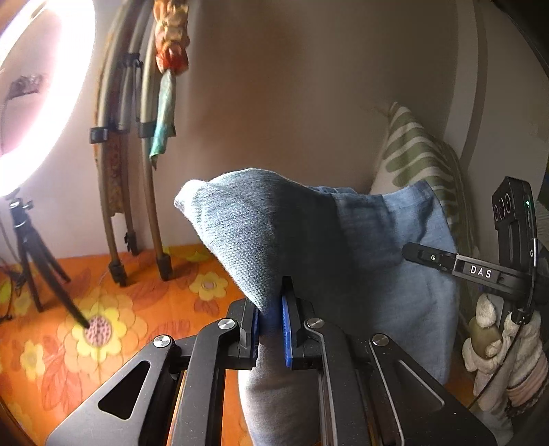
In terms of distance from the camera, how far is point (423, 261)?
6.59 inches

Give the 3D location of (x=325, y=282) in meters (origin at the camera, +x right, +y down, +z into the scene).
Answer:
(0.041, 0.041, 0.151)

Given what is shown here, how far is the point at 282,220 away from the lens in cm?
12.8

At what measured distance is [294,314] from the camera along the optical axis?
8.3 cm

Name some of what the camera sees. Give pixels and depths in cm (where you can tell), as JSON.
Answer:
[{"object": "blue denim pants", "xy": [292, 240], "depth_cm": 13.2}, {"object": "lit ring light", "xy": [38, 103]}, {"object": "black tripod", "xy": [41, 262]}, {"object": "orange flowered bed cover", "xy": [103, 329], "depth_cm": 21.4}]

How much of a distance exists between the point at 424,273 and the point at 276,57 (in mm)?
394

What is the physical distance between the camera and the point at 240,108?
0.321m

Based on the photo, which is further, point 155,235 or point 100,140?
point 155,235

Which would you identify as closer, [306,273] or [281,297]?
[281,297]

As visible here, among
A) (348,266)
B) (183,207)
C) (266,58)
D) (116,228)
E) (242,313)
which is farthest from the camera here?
(116,228)

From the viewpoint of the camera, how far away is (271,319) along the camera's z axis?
0.300 ft

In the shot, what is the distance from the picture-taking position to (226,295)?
343 millimetres

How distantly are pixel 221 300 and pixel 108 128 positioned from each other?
306 millimetres

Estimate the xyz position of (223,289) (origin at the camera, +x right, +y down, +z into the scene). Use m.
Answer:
(-0.084, 0.108, 0.352)

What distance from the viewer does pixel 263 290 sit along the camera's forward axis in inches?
3.80

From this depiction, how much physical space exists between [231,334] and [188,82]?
1.137 ft

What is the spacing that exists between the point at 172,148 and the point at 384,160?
0.484 metres

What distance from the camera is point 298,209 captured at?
146 mm
